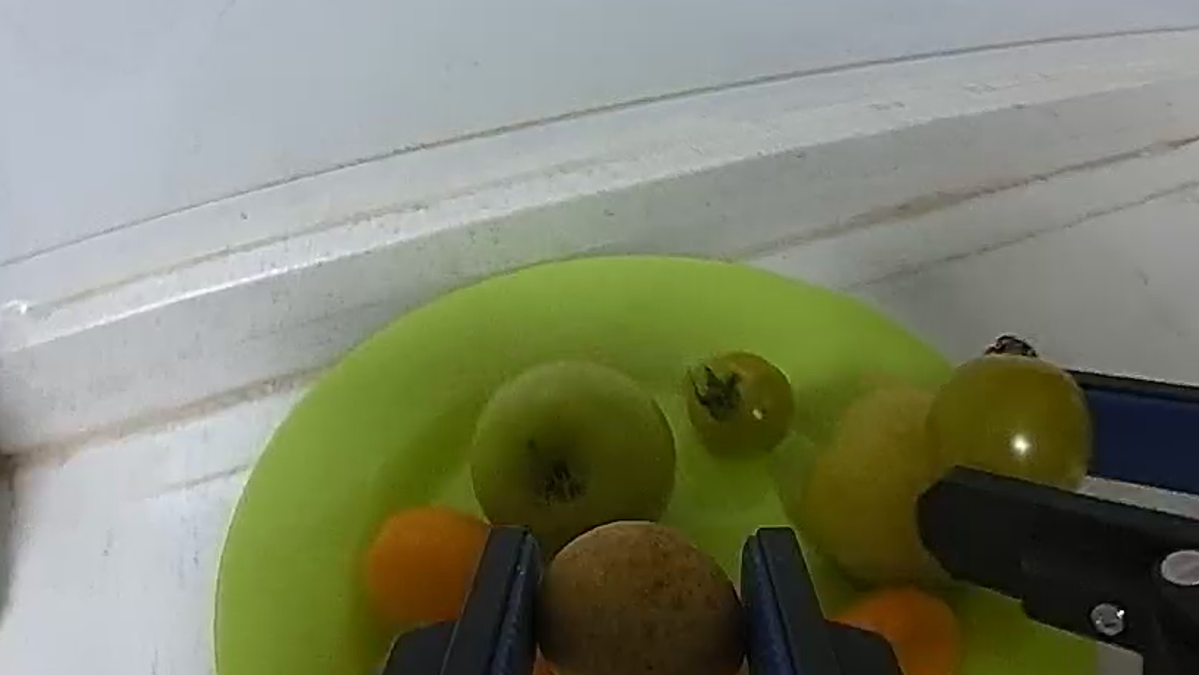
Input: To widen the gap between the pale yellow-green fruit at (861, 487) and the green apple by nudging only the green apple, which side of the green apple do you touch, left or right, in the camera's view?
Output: right
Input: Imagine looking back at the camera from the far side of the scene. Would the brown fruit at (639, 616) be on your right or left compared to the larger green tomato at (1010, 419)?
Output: right
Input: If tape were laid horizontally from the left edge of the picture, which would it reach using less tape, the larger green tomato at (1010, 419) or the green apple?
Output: the green apple
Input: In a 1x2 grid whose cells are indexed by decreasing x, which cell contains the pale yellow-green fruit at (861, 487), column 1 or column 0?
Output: column 0
